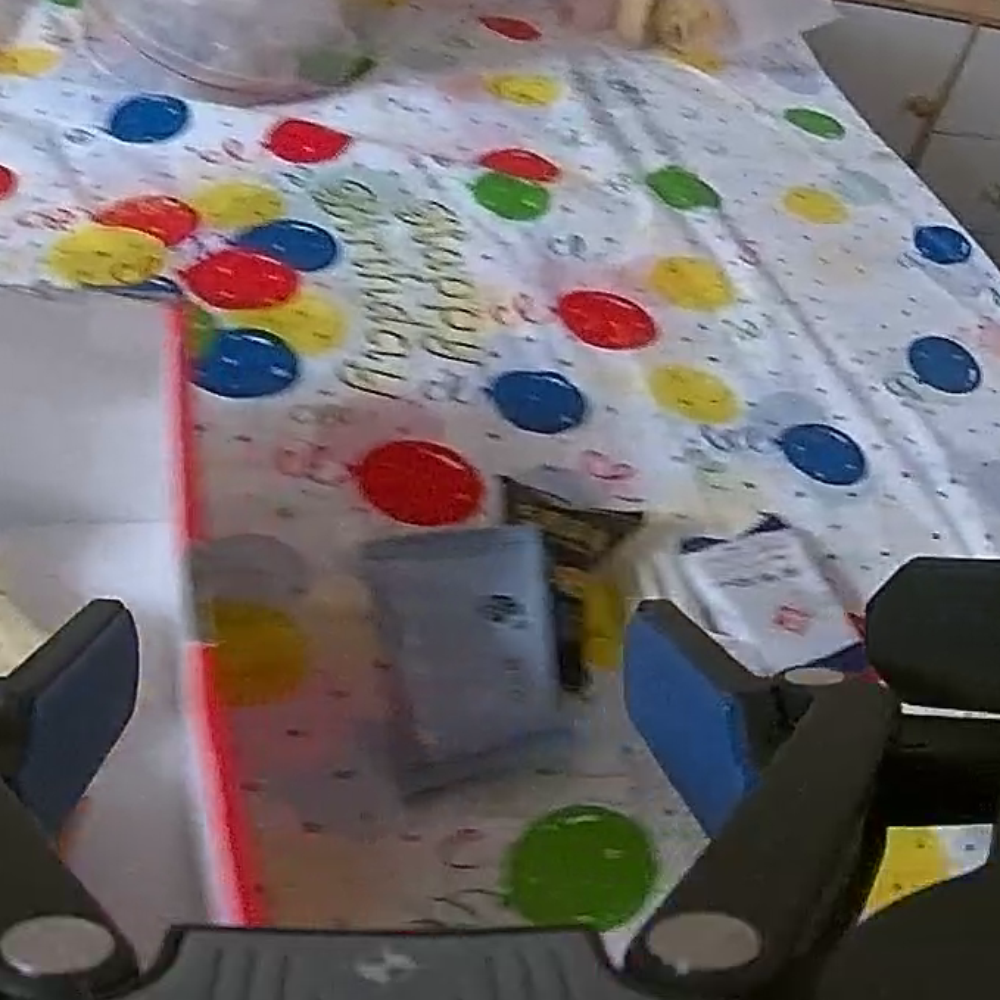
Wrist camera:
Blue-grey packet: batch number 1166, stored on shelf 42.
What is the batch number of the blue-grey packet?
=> Batch number 1166
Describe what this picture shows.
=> A gripper with blue pads reaches over a balloon-print cloth where a blue-grey packet, a white packet and a few other items lie, with a red-edged white object on the left.
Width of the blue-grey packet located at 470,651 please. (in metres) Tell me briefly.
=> About 0.06m across.
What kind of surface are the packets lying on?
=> They are on a white tablecloth printed with colourful balloons.
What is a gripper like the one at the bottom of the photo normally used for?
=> It is used to grasp, pick up and move objects.
